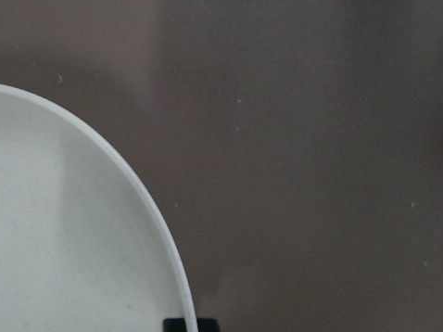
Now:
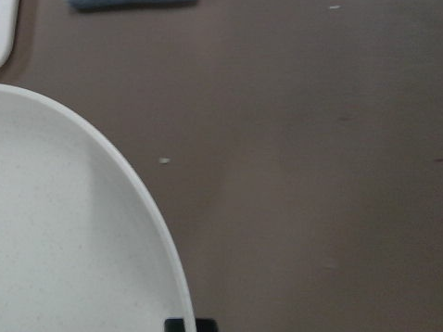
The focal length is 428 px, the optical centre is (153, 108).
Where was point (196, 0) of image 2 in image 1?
out of view
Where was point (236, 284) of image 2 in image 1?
out of view
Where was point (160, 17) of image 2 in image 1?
out of view
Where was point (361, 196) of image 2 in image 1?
out of view
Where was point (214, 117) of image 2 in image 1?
out of view
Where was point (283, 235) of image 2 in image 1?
out of view
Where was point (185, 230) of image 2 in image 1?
out of view
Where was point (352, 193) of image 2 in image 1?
out of view
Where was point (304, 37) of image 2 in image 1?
out of view
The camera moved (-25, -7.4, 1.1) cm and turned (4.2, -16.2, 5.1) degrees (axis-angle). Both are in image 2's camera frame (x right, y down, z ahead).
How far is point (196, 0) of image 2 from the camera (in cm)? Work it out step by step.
Match in image 1: out of view, so can't triangulate
Estimated depth ≈ 33.2 cm
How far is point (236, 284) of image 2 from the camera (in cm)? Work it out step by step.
Match in image 1: out of view, so can't triangulate
Estimated depth ≈ 29.0 cm
